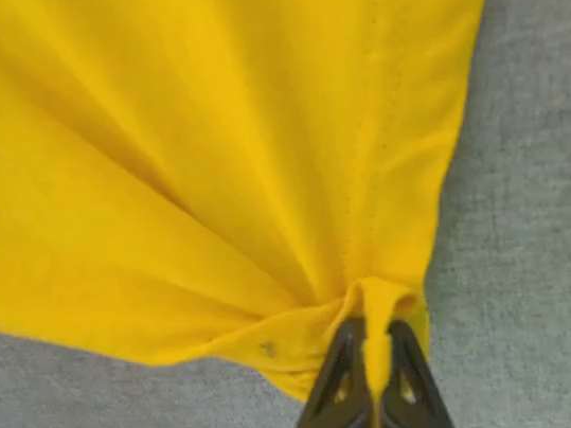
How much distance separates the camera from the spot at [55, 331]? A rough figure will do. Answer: The camera is 12 centimetres from the spot at [55, 331].
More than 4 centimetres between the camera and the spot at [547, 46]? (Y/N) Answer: Y
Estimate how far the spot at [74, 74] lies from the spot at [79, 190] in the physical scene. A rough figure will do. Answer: I'd say 2 centimetres.
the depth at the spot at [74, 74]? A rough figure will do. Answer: Around 10 centimetres.
